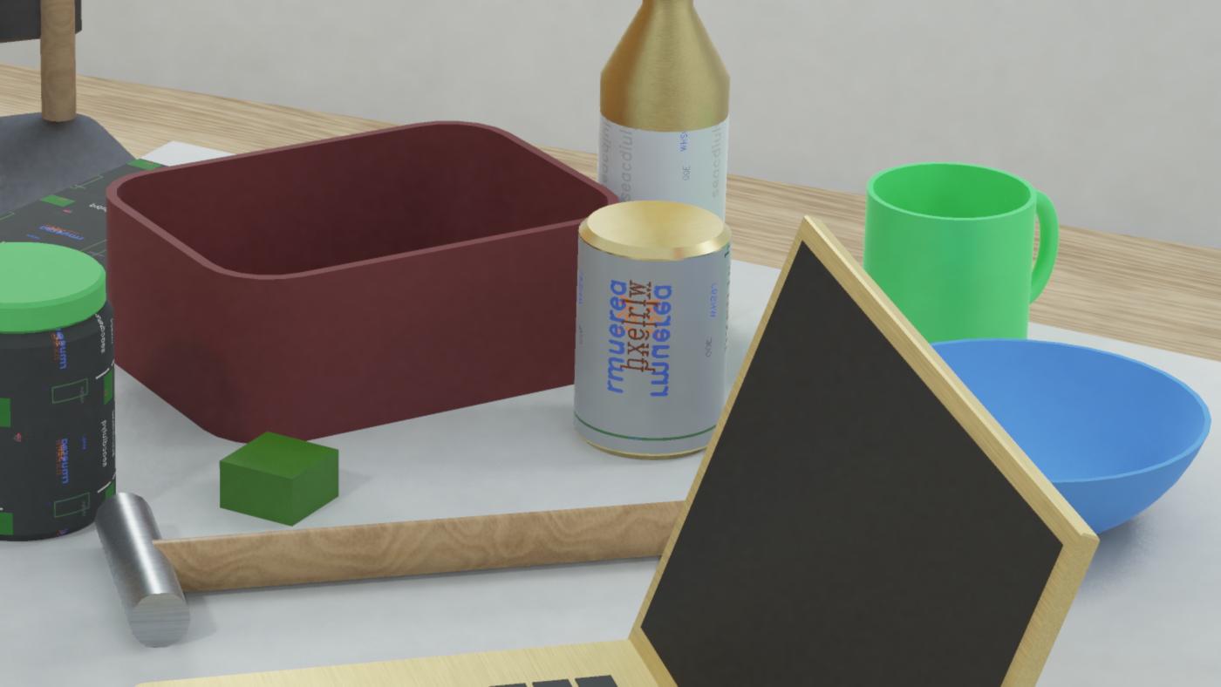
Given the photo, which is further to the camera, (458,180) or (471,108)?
(471,108)

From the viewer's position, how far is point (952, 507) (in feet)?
5.703

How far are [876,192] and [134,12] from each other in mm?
2916

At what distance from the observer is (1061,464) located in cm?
220.0

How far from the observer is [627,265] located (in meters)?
2.167

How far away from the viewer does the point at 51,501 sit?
208.8 centimetres

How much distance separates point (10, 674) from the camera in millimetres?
1970

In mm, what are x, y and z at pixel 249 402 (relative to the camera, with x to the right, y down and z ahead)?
(-175, 29, 2203)

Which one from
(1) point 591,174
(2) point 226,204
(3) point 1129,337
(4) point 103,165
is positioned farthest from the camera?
(1) point 591,174

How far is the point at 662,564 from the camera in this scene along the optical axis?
6.499 ft

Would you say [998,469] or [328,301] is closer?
[998,469]

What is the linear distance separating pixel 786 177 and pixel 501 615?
290.2cm

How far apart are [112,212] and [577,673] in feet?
1.453

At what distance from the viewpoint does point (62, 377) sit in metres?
2.069

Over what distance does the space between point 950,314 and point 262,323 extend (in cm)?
34.8

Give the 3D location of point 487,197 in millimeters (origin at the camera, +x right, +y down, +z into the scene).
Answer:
(-65, -77, 2404)

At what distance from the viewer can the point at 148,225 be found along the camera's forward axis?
7.355ft

